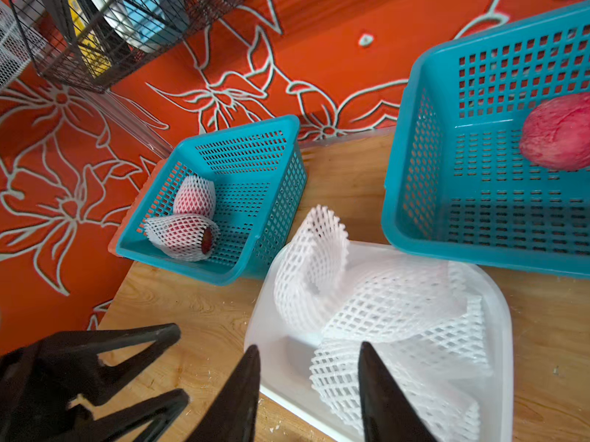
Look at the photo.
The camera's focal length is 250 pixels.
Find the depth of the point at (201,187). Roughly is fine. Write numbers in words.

Fifty-three centimetres.

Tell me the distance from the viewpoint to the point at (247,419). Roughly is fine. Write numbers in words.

Eight centimetres.

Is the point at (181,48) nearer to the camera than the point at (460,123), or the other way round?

The point at (460,123).

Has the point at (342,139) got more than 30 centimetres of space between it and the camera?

Yes.

